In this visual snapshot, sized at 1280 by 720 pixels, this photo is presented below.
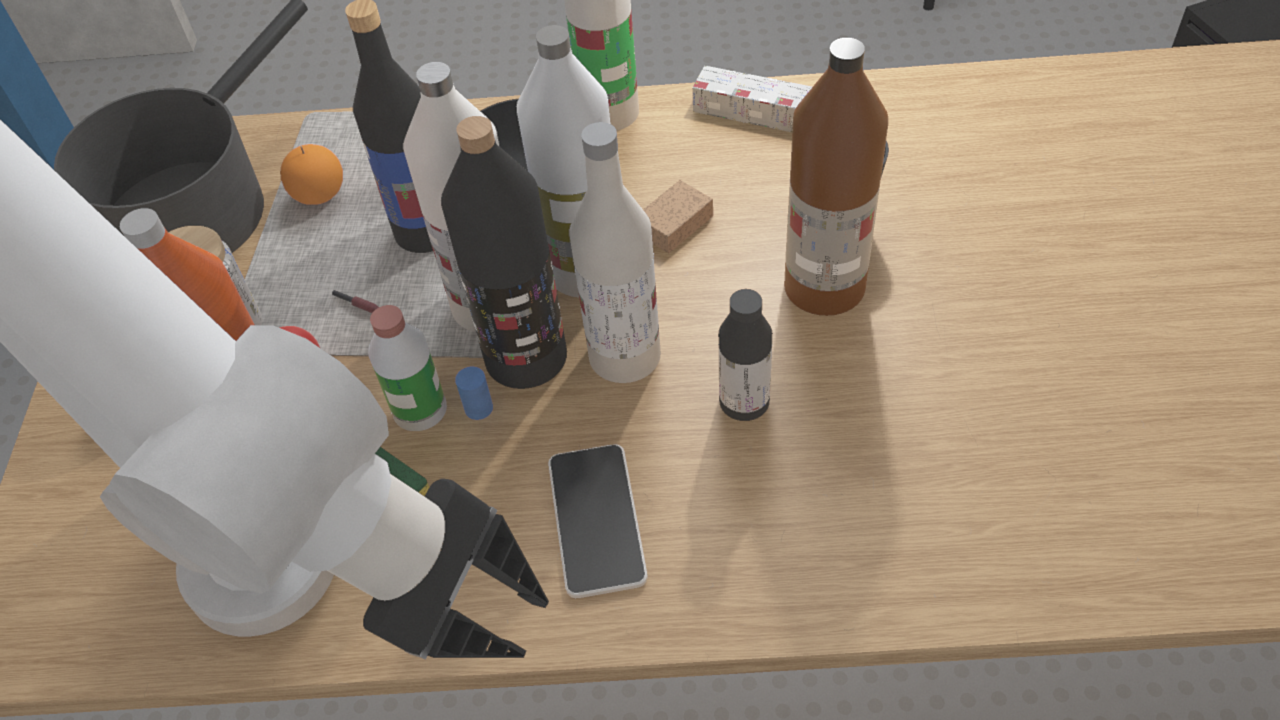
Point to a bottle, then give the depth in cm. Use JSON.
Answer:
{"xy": [614, 267], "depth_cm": 105.0}

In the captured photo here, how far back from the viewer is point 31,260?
64.2 cm

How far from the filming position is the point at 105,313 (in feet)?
2.11

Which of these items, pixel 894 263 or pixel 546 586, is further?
pixel 894 263

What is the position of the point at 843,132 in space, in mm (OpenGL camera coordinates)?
(183, 205, -1036)

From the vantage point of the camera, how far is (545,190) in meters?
1.14

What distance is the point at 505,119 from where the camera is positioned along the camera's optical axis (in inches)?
55.14

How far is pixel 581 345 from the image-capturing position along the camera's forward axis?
48.09 inches

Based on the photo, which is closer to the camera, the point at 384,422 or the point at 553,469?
the point at 384,422

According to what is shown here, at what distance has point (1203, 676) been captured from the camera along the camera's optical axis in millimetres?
1898

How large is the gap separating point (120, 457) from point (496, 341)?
1.221 feet

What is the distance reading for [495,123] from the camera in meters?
1.40

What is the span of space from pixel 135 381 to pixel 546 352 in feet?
1.81

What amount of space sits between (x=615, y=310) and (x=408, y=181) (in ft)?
0.98

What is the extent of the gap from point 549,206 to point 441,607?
1.674ft

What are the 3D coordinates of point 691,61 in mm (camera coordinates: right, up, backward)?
(133, 772, -2974)

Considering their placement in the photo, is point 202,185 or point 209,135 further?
point 209,135

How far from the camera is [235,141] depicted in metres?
1.30
